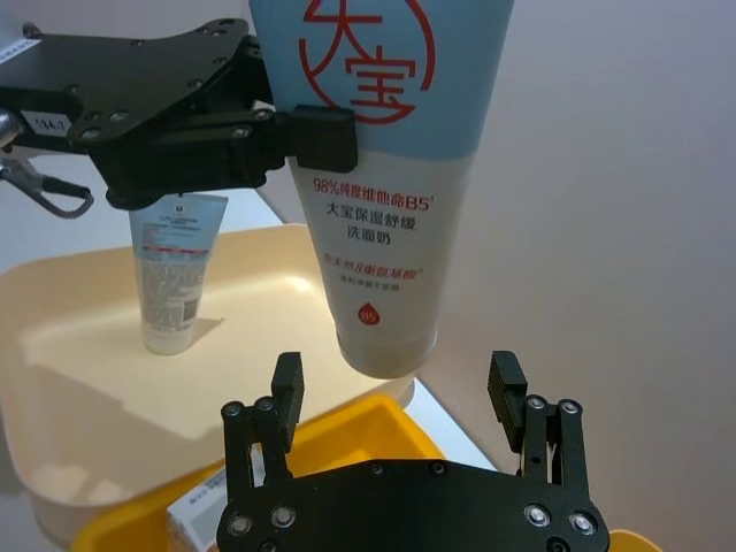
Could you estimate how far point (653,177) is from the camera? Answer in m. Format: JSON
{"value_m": 0.310}
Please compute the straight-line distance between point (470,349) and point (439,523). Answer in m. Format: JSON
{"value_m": 0.371}
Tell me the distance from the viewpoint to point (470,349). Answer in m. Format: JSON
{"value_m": 0.465}
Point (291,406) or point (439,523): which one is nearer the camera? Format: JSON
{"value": "point (439,523)"}
